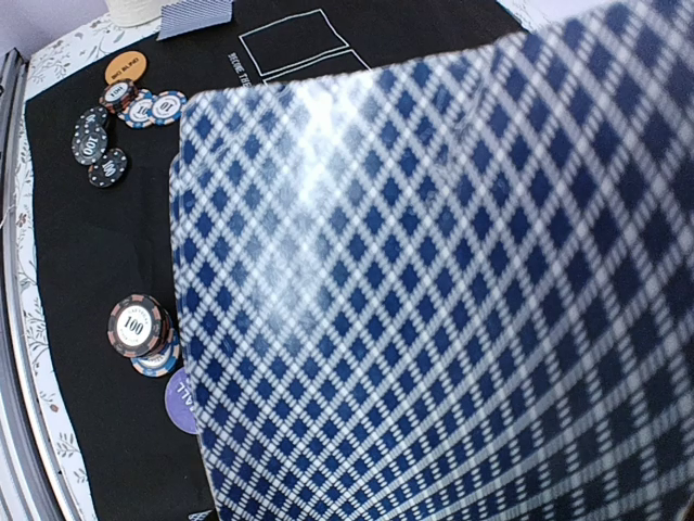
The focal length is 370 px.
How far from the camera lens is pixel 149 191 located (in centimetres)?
26.7

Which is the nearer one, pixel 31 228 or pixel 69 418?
pixel 69 418

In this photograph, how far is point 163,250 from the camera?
250 millimetres

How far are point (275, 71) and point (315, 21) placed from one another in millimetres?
90

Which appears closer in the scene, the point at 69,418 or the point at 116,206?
the point at 69,418

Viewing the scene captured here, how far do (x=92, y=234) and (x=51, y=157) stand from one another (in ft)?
0.395

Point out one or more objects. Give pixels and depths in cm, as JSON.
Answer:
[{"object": "purple disc", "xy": [182, 403], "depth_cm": 21.0}, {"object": "orange button", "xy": [125, 67], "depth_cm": 30.9}, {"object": "top red-and-black chip", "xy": [136, 323], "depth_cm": 19.9}]

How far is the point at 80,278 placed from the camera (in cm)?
23.7

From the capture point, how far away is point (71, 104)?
0.293 metres

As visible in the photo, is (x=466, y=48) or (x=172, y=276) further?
(x=466, y=48)

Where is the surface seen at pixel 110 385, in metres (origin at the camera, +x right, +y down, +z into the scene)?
(-0.168, 0.089, 0.211)

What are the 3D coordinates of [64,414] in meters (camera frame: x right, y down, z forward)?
(-0.213, 0.116, 0.202)

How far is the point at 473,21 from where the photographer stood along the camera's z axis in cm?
36.8

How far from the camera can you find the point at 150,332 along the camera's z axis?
0.198 metres

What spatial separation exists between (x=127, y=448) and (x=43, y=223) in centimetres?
20.9

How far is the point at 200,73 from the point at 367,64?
16.5 centimetres

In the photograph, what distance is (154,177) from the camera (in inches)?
10.68

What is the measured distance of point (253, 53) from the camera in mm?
324
